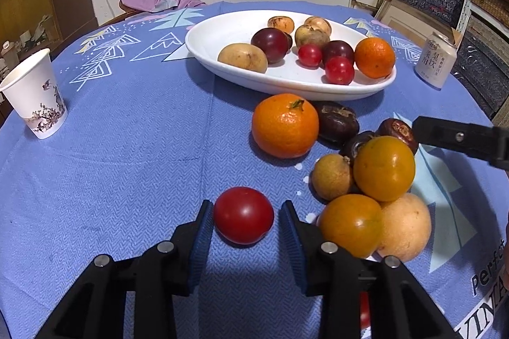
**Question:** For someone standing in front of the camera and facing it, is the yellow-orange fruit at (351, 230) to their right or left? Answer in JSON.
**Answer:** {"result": "left"}

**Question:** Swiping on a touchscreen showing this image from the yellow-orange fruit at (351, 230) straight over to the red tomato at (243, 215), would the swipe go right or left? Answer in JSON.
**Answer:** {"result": "left"}

